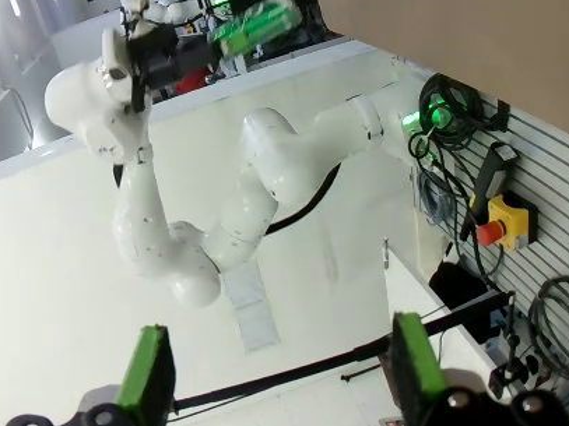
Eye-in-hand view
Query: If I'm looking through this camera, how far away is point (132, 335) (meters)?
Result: ~2.24 m
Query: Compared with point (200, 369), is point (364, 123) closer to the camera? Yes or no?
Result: yes
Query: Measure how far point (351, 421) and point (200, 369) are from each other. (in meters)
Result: ~0.84 m
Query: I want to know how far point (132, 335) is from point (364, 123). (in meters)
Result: ~1.71 m
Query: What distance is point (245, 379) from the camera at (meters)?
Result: ~2.56 m
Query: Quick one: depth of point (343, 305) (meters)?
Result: ~2.48 m
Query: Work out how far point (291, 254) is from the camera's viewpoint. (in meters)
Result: ~2.25 m
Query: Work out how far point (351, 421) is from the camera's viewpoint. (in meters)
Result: ~2.52 m
